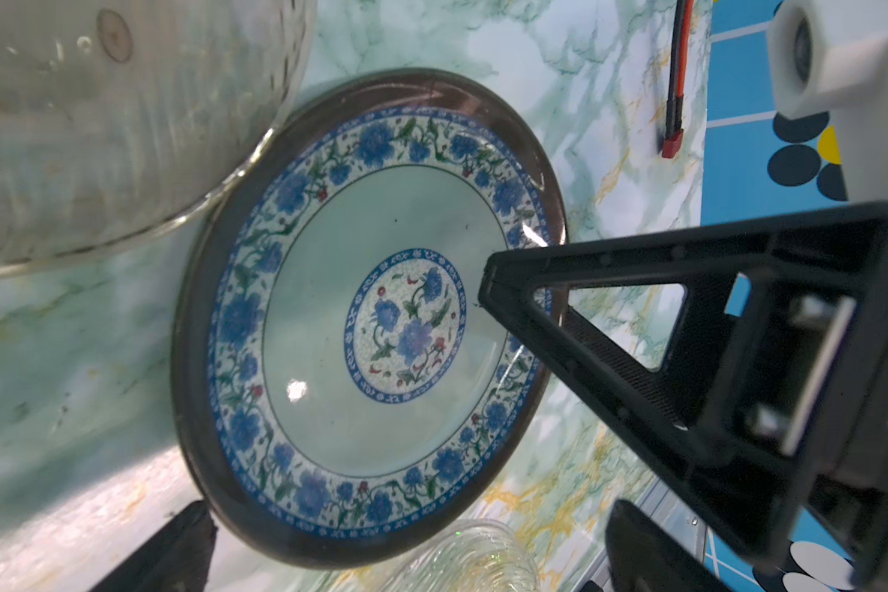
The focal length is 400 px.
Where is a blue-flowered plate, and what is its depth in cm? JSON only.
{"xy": [356, 392], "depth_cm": 13.7}
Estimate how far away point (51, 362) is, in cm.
9.1
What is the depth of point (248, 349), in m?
0.111
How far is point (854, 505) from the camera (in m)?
0.080
